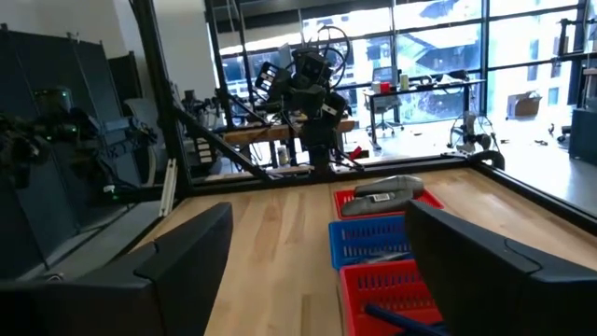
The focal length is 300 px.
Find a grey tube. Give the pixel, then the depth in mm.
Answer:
[387, 188], 490 mm

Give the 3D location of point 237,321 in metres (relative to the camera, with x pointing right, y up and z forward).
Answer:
(-0.069, -0.179, 0.350)

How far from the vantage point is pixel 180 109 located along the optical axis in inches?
29.02

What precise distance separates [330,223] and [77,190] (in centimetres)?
312.3

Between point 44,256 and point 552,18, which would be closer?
point 44,256

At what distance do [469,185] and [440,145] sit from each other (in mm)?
3028

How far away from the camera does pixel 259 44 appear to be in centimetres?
418.7

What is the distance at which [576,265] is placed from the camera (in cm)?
6.2

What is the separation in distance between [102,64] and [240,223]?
3472mm

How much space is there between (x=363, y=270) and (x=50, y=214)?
295.3cm

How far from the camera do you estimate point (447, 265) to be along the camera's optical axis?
8.3cm

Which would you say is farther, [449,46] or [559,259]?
[449,46]

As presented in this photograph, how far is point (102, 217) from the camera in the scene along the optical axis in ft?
9.976

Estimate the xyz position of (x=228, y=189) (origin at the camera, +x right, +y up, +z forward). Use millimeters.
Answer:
(-178, -56, 786)

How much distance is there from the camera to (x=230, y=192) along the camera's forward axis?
786 millimetres

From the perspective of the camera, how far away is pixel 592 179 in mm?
2572

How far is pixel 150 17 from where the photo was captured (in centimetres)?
67.5

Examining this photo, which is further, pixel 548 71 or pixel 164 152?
pixel 548 71
